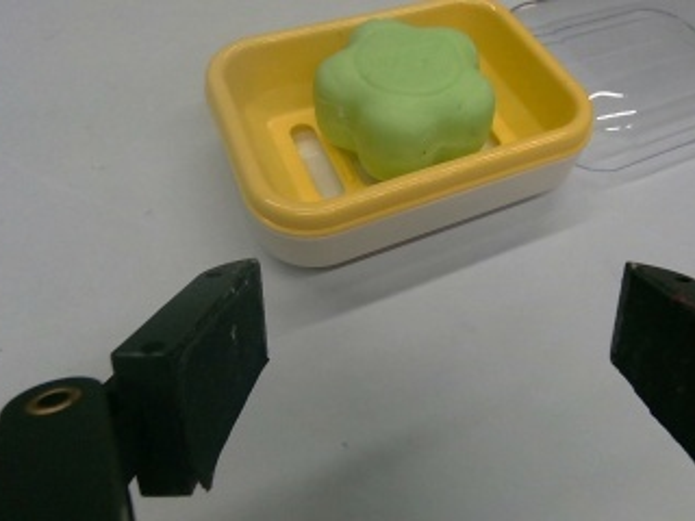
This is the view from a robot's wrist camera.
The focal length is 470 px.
the depth at the green flower-shaped soap @ (402, 96)? -> About 9.5 inches
Please compare the spot at pixel (305, 433) and the yellow soap dish @ (259, 120) and say which is nearer to the camera. -> The spot at pixel (305, 433)
distance camera the spot at pixel (302, 496) -> About 8.0 inches
What distance separates the green flower-shaped soap @ (402, 96) from the yellow soap dish @ (259, 120)? -> About 4.1 inches
